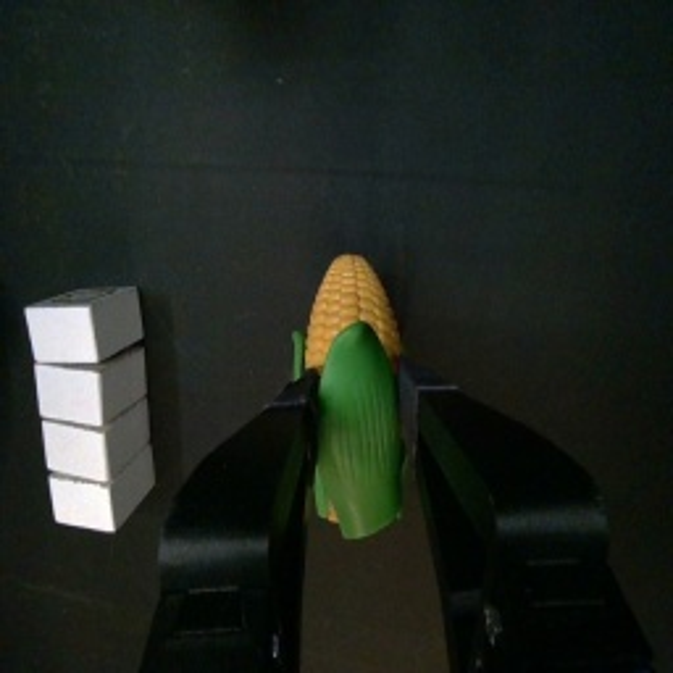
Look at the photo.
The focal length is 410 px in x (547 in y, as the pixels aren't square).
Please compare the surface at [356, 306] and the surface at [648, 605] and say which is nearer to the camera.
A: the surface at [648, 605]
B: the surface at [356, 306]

B

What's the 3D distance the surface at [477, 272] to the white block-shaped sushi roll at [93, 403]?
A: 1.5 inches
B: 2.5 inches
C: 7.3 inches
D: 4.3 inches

C

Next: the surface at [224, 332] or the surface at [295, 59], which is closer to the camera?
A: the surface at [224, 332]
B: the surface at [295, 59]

B

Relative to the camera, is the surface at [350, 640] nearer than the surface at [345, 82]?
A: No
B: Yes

A

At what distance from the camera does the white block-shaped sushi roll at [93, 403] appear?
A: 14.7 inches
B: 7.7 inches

B

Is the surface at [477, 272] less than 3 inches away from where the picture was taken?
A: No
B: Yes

A

